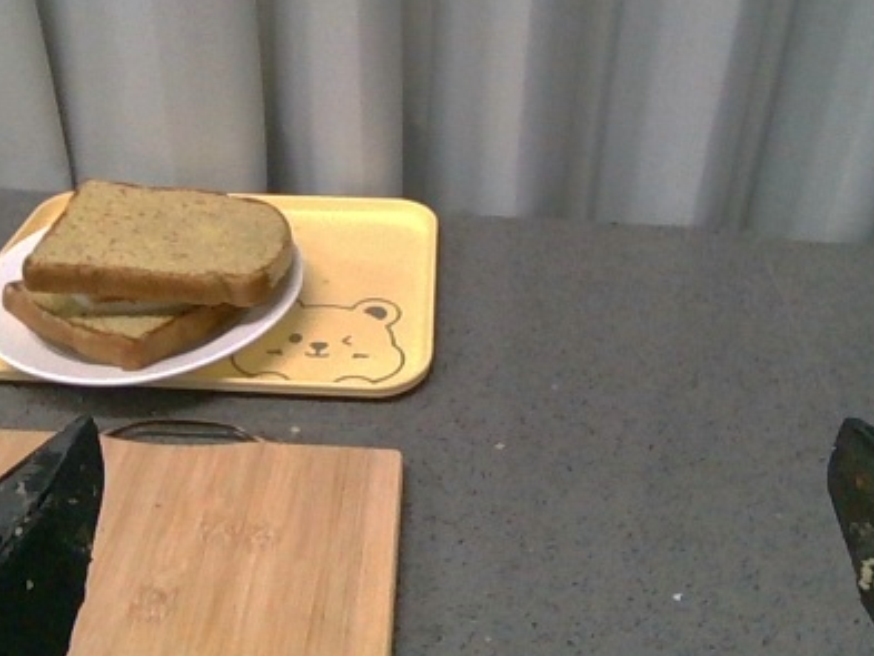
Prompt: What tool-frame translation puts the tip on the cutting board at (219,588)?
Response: left: 75 mm, down: 247 mm, forward: 176 mm

